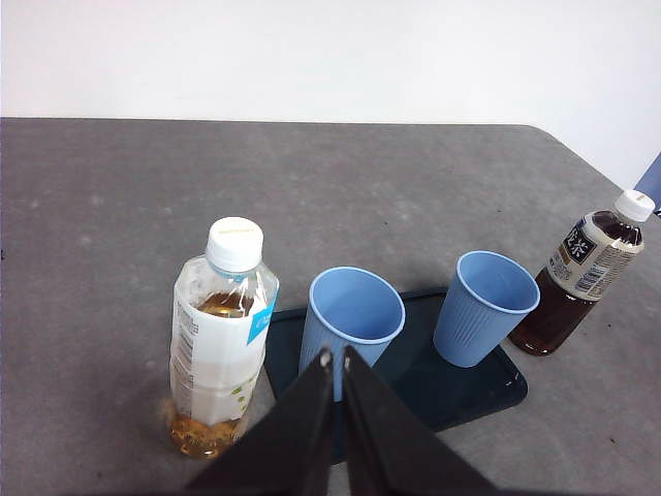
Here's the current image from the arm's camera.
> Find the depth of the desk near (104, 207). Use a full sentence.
Looking through the camera, the desk near (104, 207) is about 22.2 in away.
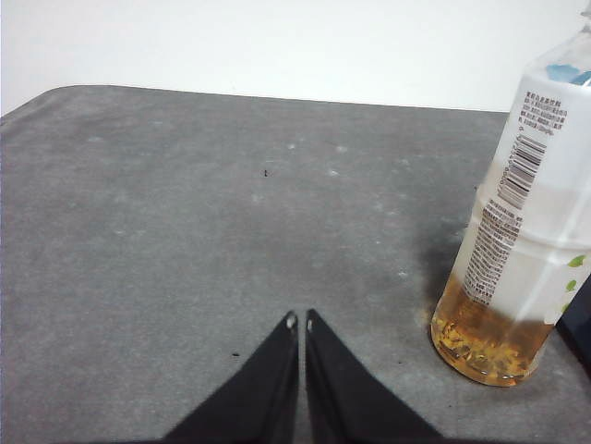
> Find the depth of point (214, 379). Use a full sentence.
Looking through the camera, point (214, 379) is about 9.5 in away.
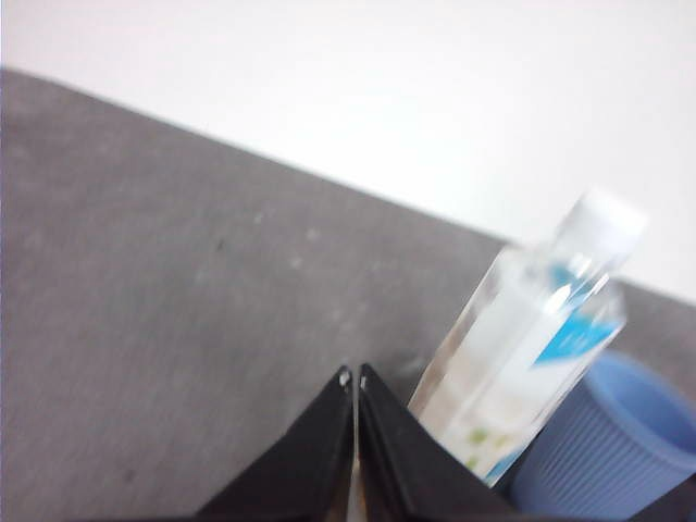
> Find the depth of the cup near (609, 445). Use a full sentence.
Looking through the camera, the cup near (609, 445) is about 11.1 in away.
